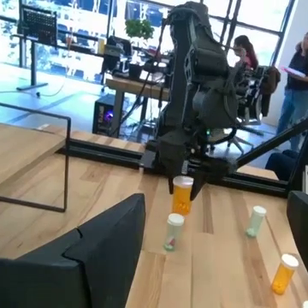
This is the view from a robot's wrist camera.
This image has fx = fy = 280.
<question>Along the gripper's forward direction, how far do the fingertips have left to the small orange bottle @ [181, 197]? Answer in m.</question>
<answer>0.375</answer>
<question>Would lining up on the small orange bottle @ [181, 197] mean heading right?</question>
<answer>nope</answer>
